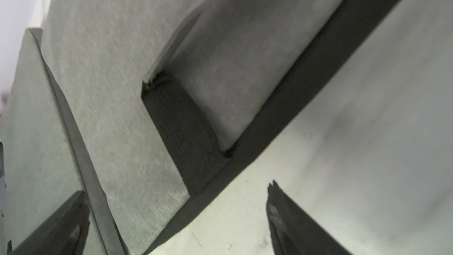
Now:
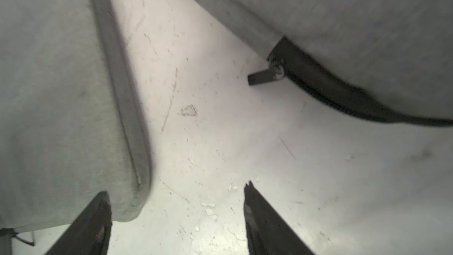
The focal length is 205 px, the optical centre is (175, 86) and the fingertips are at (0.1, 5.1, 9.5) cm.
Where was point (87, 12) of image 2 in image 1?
[65, 145]
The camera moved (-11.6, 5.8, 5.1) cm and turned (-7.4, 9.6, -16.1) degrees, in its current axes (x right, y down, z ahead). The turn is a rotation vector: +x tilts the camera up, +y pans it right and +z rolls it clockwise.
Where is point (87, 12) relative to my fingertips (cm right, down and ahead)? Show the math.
In image 1: (65, 145)
Lens distortion: small
With the camera's turn undone = (65, 145) rotated by (7.4, -9.6, 16.1) degrees = (9, 82)
Disparity in x = 9 − 87 = -78 px
Pixels from centre = 9 − 175 = -166 px
Depth = (focal length × move right − pixels from centre × move ahead) ÷ disparity = (205 × (-11.6) − (-166) × 5.1) ÷ (-78) = (-2378 − (-846.6)) ÷ (-78) = -1531.4 ÷ (-78) = 19.6 cm
Right of the camera ≈ -8.4 cm
Down from the camera ≈ -6.6 cm
From the fingertips = (right, down, depth) − fingertips = (-8.4, -6.6, 19.6) − (0.1, 5.1, 9.5) = (-8.5, -11.7, 10.1) cm
Between the fingers? no
